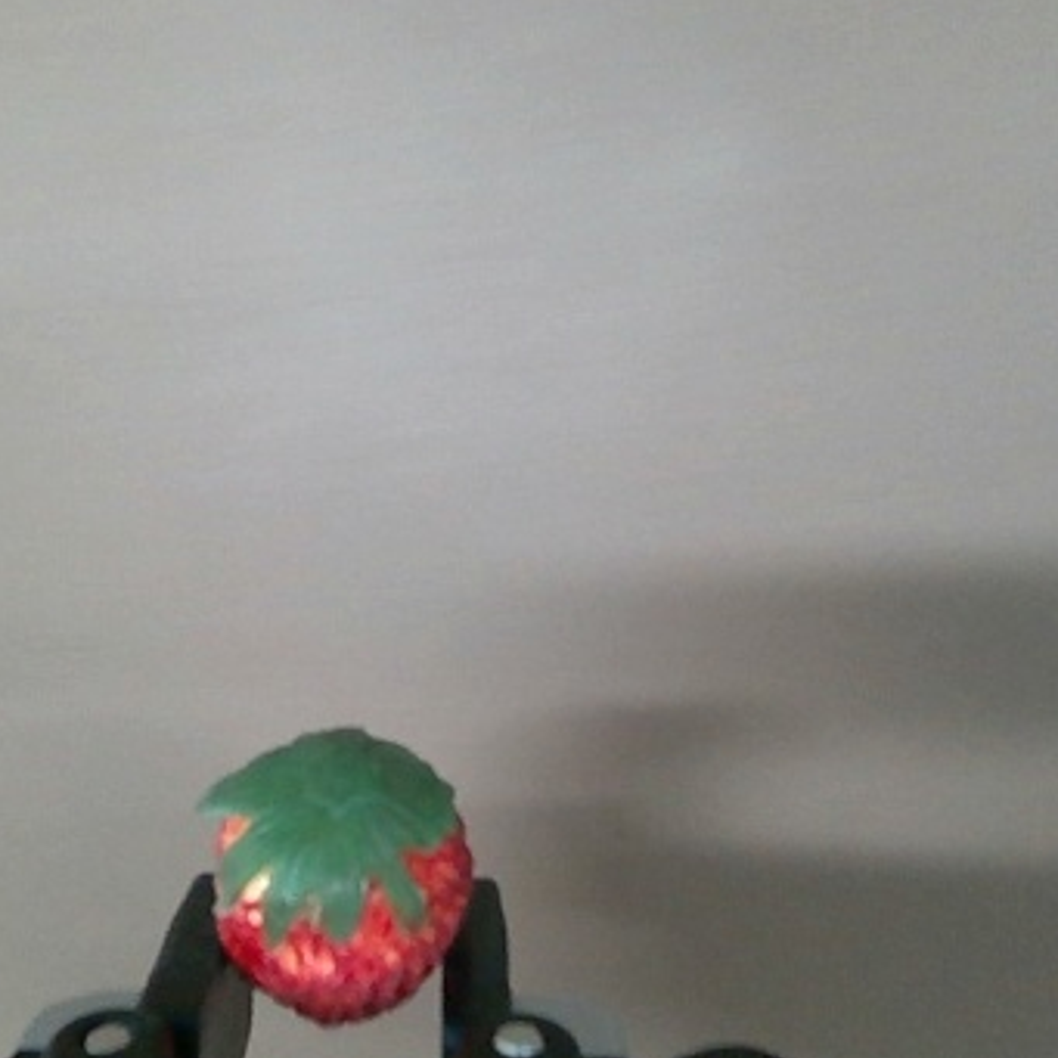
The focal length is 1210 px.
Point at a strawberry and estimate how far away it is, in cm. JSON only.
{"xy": [342, 879], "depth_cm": 13.0}
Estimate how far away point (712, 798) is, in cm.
22.3
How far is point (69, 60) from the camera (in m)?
0.24
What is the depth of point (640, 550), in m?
0.22
